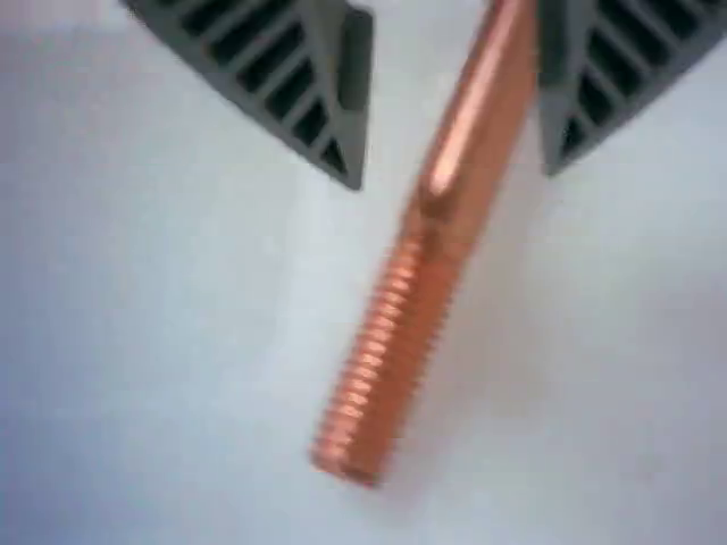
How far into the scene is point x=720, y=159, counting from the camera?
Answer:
Approximately 13.6 cm.
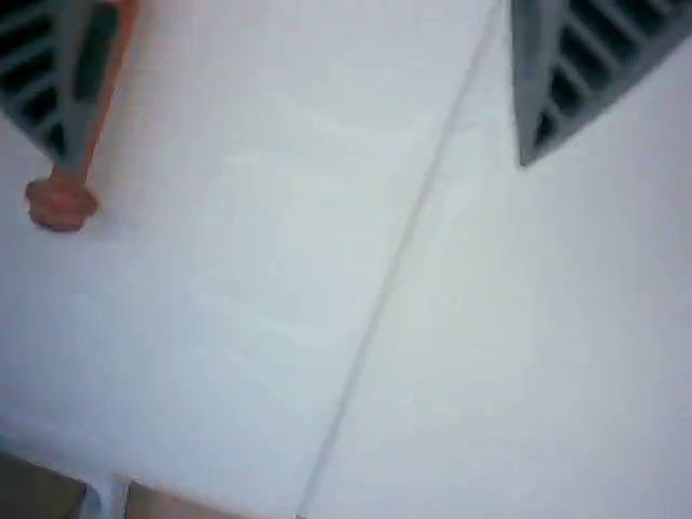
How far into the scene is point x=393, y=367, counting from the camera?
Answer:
Approximately 28.4 cm.
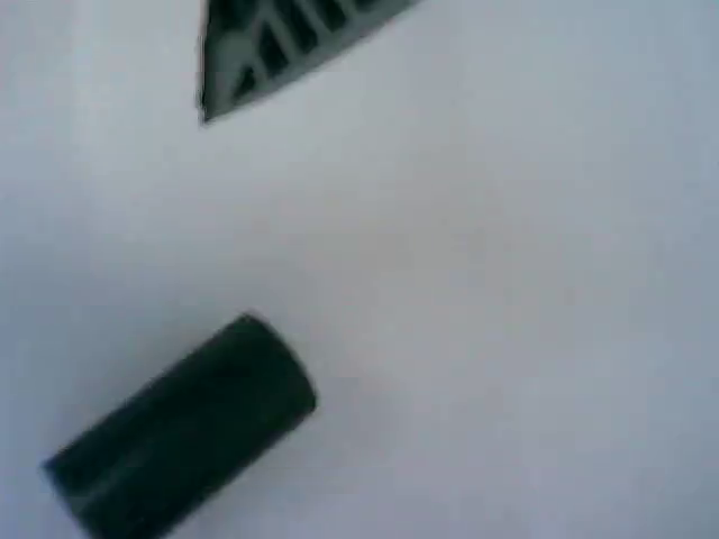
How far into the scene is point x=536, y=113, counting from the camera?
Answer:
Approximately 17.8 cm.
